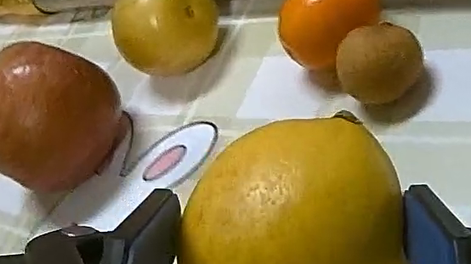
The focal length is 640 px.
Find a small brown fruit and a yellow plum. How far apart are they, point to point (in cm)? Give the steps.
Small brown fruit: at (377, 63), depth ≈ 20.5 cm
Yellow plum: at (165, 22), depth ≈ 25.8 cm
Gap across the image ≈ 8.1 cm
Depth gap = 25.8 − 20.5 = 5.3 cm
Distance = √(gap across the image² + depth gap²) = √(8.1² + 5.3²) = 9.7 cm
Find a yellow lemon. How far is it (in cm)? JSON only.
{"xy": [291, 233], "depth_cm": 11.5}
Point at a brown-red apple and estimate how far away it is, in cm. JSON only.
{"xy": [46, 118], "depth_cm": 23.0}
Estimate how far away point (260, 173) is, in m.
0.123
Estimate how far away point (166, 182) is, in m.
0.239
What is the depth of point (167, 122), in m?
0.263
